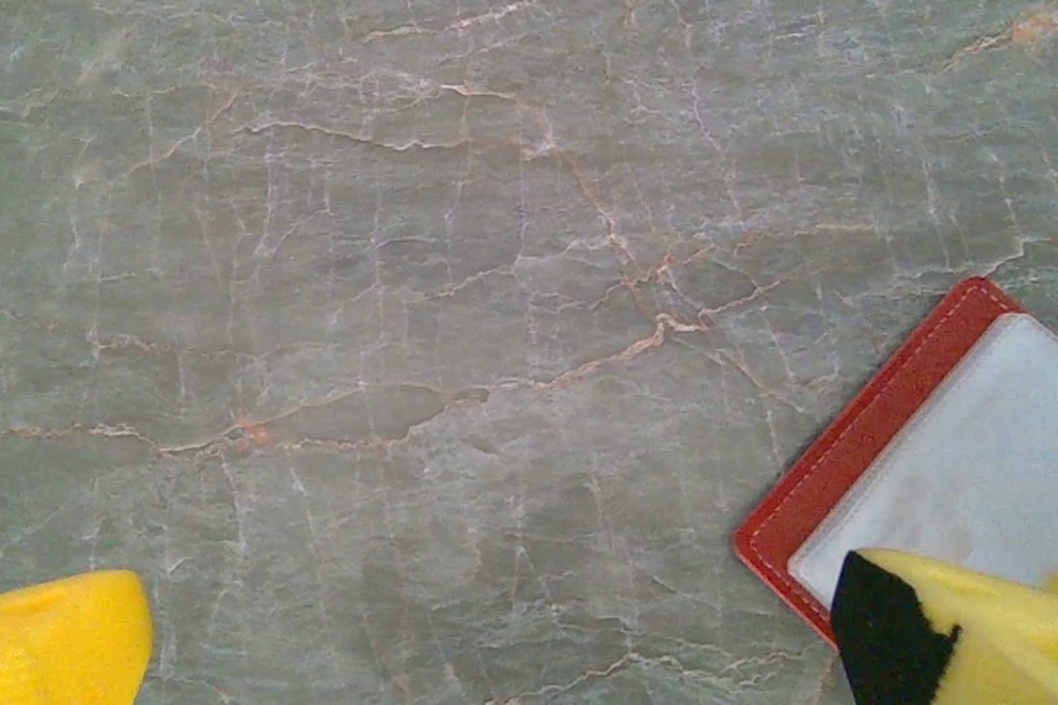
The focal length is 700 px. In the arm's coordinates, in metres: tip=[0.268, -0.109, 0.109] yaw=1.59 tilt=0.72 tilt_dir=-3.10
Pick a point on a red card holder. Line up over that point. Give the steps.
Red card holder: pixel (782, 522)
Going straight down, the gripper lands at: (502, 555)
Offset right in the picture ~ 0.075 m
Offset up in the picture ~ 0.008 m
Picture right, in the arm's axes = (cos(yaw), sin(yaw)) = (cos(1.59), sin(1.59)) = (-0.019, 1.000)
Picture up, in the arm's axes = (-sin(yaw), cos(yaw)) = (-1.000, -0.019)
Move = offset right * picture right + offset up * picture up = 0.075 * (-0.019, 1.000) + 0.008 * (-1.000, -0.019) = (-0.009, 0.075) m
New position = tip + move = (0.268, -0.109) + (-0.009, 0.075) = (0.259, -0.034) m
Distance to move = sqrt((-0.009)**2 + 0.075**2) = 0.076 m
Lined up to begin with (within 0.02 m)? 0.076 >= 0.02, so no
